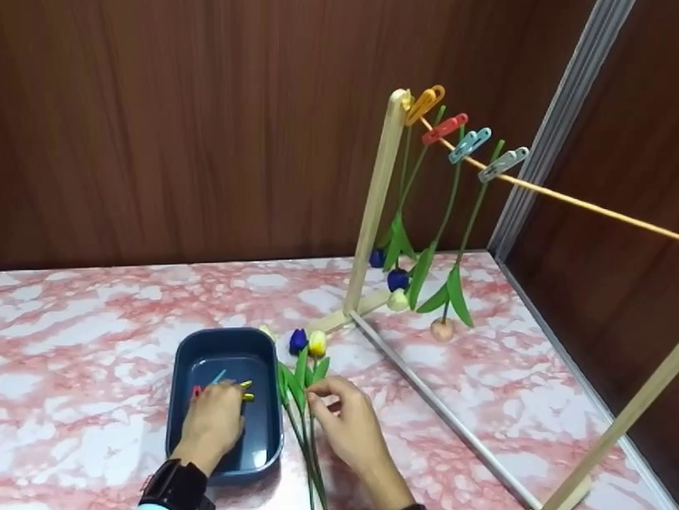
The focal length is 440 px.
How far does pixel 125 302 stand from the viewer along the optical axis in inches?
32.81

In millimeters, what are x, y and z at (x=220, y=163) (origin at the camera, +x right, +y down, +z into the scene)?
(-232, -177, 830)

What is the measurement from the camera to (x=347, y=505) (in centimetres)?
62.4

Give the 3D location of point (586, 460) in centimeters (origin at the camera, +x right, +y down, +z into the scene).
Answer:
(27.4, 22.9, 53.5)

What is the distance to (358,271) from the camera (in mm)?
782

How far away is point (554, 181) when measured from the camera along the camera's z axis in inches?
37.70

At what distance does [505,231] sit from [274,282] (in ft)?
1.844

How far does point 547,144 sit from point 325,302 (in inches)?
21.63

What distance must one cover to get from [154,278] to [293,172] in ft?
1.214

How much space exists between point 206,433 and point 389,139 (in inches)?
17.54

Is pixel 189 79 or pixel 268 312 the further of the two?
pixel 268 312

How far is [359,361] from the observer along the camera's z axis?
2.641ft

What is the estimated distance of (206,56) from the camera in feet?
2.253

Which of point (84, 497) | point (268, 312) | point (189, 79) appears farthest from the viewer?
point (268, 312)

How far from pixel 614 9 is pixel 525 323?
567 mm

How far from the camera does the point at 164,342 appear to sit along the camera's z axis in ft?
2.554

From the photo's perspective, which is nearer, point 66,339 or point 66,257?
point 66,339

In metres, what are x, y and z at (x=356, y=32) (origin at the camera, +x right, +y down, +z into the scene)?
(0.026, -0.359, 0.713)

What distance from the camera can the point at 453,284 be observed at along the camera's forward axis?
62.8 centimetres

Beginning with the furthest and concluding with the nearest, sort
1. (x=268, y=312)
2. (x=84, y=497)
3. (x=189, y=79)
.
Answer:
(x=268, y=312) > (x=189, y=79) > (x=84, y=497)

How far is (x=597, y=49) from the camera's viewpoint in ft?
2.687

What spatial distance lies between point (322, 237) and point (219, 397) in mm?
492
